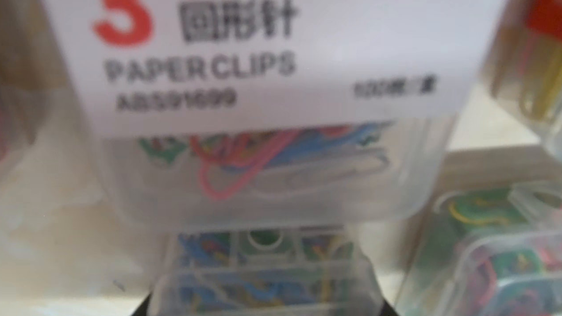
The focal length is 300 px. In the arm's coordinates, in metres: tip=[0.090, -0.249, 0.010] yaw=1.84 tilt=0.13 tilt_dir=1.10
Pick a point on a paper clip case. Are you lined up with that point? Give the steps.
Paper clip case: at (544, 270)
Where the gripper would land: (261, 293)
Gap right in the picture ≈ 0.065 m
Gap up in the picture ≈ 0.029 m
Picture right, in the arm's axes = (cos(yaw), sin(yaw)) = (cos(1.84), sin(1.84)) = (-0.266, 0.964)
Picture up, in the arm's axes = (-sin(yaw), cos(yaw)) = (-0.964, -0.266)
Move = gap right * picture right + gap up * picture up = 0.065 * (-0.266, 0.964) + 0.029 * (-0.964, -0.266) = (-0.045, 0.055) m
New position = tip + move = (0.090, -0.249) + (-0.045, 0.055) = (0.045, -0.194) m
Distance to move = sqrt((-0.045)^2 + 0.055^2) = 0.071 m
Lined up (within 0.02 m)? 0.071 >= 0.02, so no
